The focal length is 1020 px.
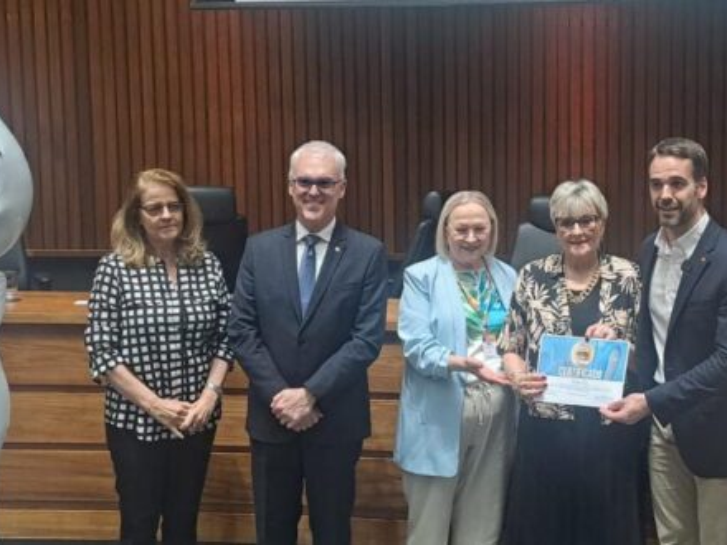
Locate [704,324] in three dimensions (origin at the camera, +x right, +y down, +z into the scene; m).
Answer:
(0.79, 0.12, 2.33)

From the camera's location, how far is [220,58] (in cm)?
654

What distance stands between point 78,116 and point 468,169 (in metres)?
2.49

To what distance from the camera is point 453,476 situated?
2.63 meters

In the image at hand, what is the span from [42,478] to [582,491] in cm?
190

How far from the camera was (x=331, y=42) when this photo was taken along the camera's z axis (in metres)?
6.45

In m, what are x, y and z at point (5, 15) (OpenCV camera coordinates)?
(-2.18, -1.57, 6.44)

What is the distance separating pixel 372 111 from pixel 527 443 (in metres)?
4.22

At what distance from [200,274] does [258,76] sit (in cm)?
404

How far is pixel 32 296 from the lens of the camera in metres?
3.78

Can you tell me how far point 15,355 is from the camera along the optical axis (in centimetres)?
342

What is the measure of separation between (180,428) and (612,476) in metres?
1.08

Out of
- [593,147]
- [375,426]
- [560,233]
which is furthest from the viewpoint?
[593,147]

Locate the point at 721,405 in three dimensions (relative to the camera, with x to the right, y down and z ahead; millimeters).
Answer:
(833, 310, 2324)

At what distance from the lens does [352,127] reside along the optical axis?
21.5 feet

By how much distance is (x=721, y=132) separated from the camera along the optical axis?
606 centimetres

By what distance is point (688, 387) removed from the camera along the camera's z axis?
90.5 inches

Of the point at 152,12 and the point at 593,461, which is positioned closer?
the point at 593,461

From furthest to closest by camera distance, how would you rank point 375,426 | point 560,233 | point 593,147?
1. point 593,147
2. point 375,426
3. point 560,233

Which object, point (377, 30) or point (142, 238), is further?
point (377, 30)

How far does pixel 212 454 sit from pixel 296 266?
3.41ft

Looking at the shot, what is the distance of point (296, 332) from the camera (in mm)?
2616

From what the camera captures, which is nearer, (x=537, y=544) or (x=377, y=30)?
(x=537, y=544)
